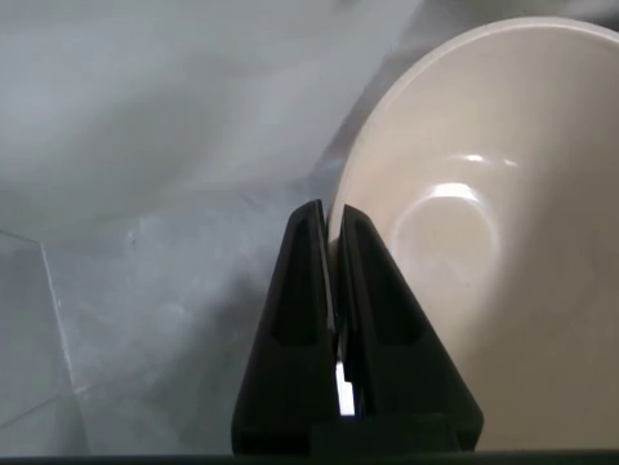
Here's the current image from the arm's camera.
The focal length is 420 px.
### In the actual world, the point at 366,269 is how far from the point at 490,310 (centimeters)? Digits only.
10.5

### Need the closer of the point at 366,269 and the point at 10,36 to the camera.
point at 366,269

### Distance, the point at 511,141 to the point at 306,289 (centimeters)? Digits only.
11.5

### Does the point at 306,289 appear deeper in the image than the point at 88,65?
No

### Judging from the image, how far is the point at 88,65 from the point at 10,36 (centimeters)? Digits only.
3.8

